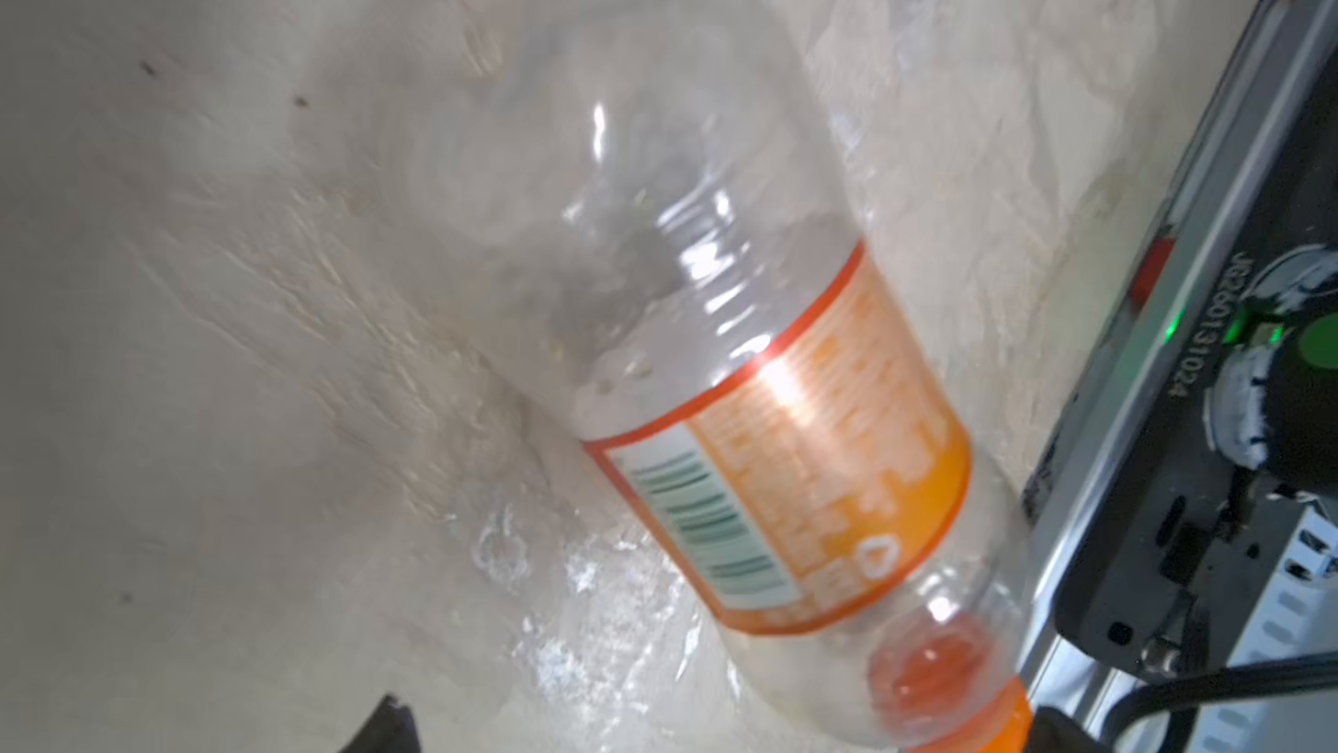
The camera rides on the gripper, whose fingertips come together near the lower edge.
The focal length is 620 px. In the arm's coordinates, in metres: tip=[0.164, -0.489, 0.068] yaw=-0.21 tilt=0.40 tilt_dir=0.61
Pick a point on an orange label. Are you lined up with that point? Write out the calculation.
Orange label: pixel (790, 439)
Going straight down, the gripper lands at: (651, 571)
Offset right in the image: about 0.015 m
Offset up in the image: about 0.041 m
Image right, in the arm's axes = (cos(yaw), sin(yaw)) = (cos(-0.21), sin(-0.21)) = (0.978, -0.208)
Image up, in the arm's axes = (-sin(yaw), cos(yaw)) = (0.208, 0.978)
Move = offset right * image right + offset up * image up = 0.015 * (0.978, -0.208) + 0.041 * (0.208, 0.978) = (0.023, 0.037) m
Goal = tip + move = (0.164, -0.489) + (0.023, 0.037) = (0.187, -0.452) m
Distance to move = sqrt(0.023^2 + 0.037^2) = 0.044 m
Lined up (within 0.02 m)? 0.044 >= 0.02, so no
